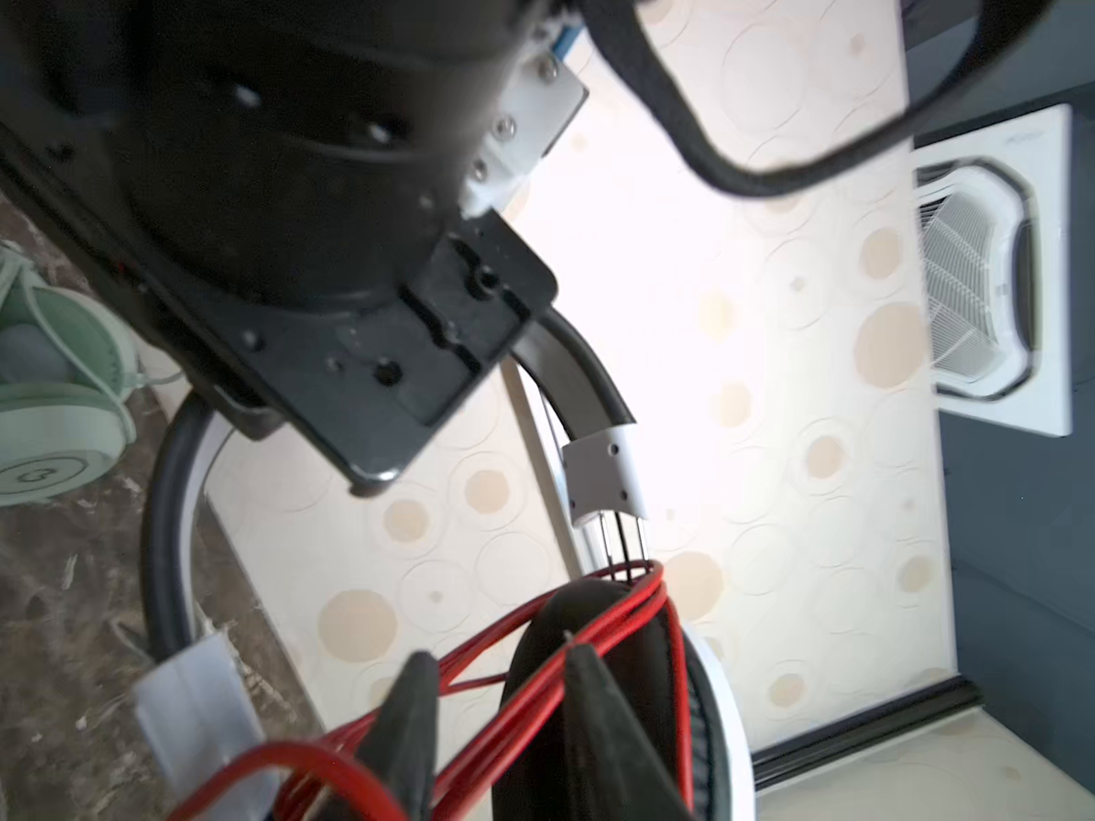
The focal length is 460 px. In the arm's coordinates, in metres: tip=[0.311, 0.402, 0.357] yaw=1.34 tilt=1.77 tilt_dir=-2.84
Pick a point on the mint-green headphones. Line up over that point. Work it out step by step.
Mint-green headphones: pixel (24, 454)
Where the gripper would land: left of the image
Gap right in the image ≈ -0.146 m, after correcting for the viewing angle (in raw pixels, the point is right of the landing spot)
Gap up in the image ≈ 0.184 m
Image right, in the arm's axes = (cos(yaw), sin(yaw)) = (cos(1.34), sin(1.34)) = (0.229, 0.973)
Image up, in the arm's axes = (-sin(yaw), cos(yaw)) = (-0.973, 0.229)
Move = gap right · image right + gap up · image up = -0.146 · (0.229, 0.973) + 0.184 · (-0.973, 0.229) = (-0.212, -0.100) m
New position = tip + move = (0.311, 0.402) + (-0.212, -0.100) = (0.099, 0.302) m
Length of the move = √((-0.212)² + (-0.100)²) = 0.234 m
Already lined up (within 0.02 m)? 0.234 ≥ 0.02, so no
